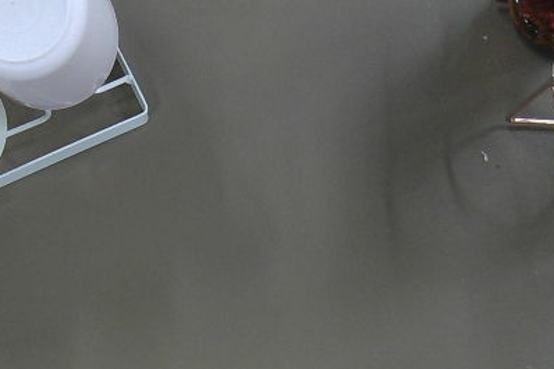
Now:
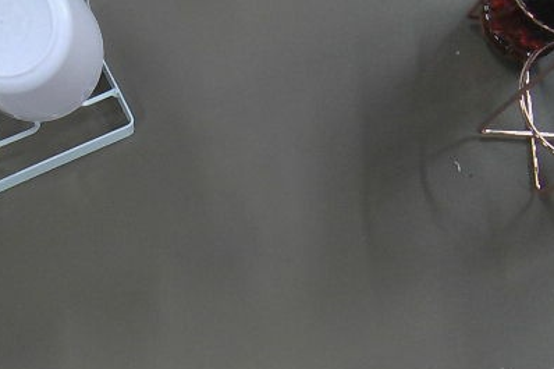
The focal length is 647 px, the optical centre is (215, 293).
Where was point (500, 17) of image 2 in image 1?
[530, 0]
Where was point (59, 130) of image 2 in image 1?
[70, 118]
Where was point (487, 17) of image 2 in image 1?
[517, 0]
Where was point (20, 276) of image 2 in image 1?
[30, 270]
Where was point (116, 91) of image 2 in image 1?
[129, 77]
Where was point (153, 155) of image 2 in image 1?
[168, 144]
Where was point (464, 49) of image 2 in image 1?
[491, 34]
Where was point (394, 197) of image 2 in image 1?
[418, 188]
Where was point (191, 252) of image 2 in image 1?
[207, 246]
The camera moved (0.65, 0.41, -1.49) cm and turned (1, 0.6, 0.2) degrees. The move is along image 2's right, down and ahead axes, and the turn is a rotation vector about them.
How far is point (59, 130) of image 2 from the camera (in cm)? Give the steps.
Same point in image 1: (70, 118)
Lens distortion: small
Corrected for the turn = (70, 118) rotated by (-1, -0.6, -0.2) degrees = (63, 130)
Parallax in x = 63 − 59 = 4 px, too small to triangulate
Estimated depth ≈ 42.8 cm
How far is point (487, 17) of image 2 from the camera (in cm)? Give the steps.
Same point in image 1: (517, 0)
Lens distortion: small
Corrected for the turn = (517, 0) rotated by (-1, -0.6, -0.2) degrees = (506, 14)
Parallax in x = 506 − 487 = 19 px
Pixels from centre = 506 − 215 = 291 px
Depth = (focal length × move right − pixels from centre × move ahead) ÷ parallax = (647 × 0.65 − 291 × (-1.49)) ÷ 19 = (420.55 − (-433.59)) ÷ 19 = 854.14 ÷ 19 = 45.0 cm
